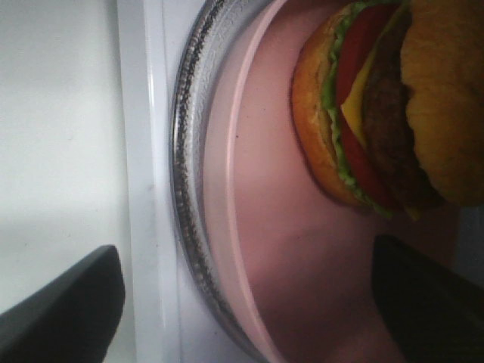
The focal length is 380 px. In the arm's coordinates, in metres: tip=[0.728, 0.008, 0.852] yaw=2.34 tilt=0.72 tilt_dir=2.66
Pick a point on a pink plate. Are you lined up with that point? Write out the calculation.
Pink plate: at (291, 249)
Where the gripper would land, going straight down: (164, 245)
Error right in the picture ≈ 0.067 m
Error up in the picture ≈ -0.015 m
Picture right, in the arm's axes = (cos(yaw), sin(yaw)) = (cos(2.34), sin(2.34)) = (-0.696, 0.718)
Picture up, in the arm's axes = (-sin(yaw), cos(yaw)) = (-0.718, -0.696)
Move = error right · picture right + error up · picture up = 0.067 · (-0.696, 0.718) + (-0.015) · (-0.718, -0.696) = (-0.036, 0.059) m
Goal = tip + move = (0.728, 0.008) + (-0.036, 0.059) = (0.692, 0.067) m
Distance to move = √((-0.036)² + 0.059²) = 0.069 m
Lined up (within 0.02 m)? 0.069 ≥ 0.02, so no
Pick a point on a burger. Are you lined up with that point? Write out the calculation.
Burger: at (387, 92)
Where the gripper would land, going straight down: (164, 245)
Error right in the picture ≈ 0.078 m
Error up in the picture ≈ 0.063 m
Picture right, in the arm's axes = (cos(yaw), sin(yaw)) = (cos(2.34), sin(2.34)) = (-0.696, 0.718)
Picture up, in the arm's axes = (-sin(yaw), cos(yaw)) = (-0.718, -0.696)
Move = error right · picture right + error up · picture up = 0.078 · (-0.696, 0.718) + 0.063 · (-0.718, -0.696) = (-0.100, 0.012) m
Goal = tip + move = (0.728, 0.008) + (-0.100, 0.012) = (0.628, 0.020) m
Distance to move = √((-0.100)² + 0.012²) = 0.101 m
Lined up (within 0.02 m)? 0.101 ≥ 0.02, so no
